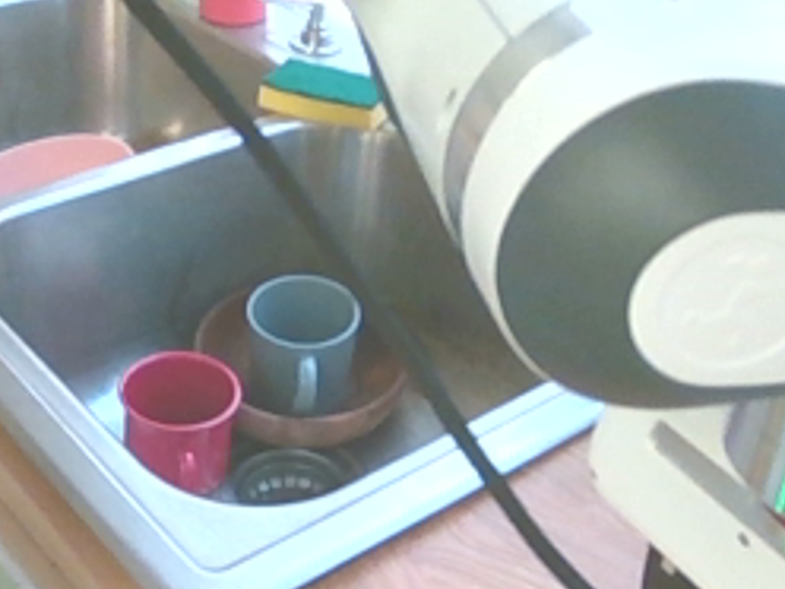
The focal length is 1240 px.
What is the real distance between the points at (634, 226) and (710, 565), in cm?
21.1
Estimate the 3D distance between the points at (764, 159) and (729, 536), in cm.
20.1
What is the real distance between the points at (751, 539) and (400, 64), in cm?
19.3
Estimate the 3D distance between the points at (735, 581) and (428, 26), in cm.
21.4
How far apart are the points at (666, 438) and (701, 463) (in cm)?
1.7
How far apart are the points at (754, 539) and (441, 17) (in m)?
0.20
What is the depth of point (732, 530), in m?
0.41
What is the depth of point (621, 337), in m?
0.27
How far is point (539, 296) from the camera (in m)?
0.27
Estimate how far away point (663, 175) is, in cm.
25.1
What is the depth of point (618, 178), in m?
0.26
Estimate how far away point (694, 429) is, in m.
0.41
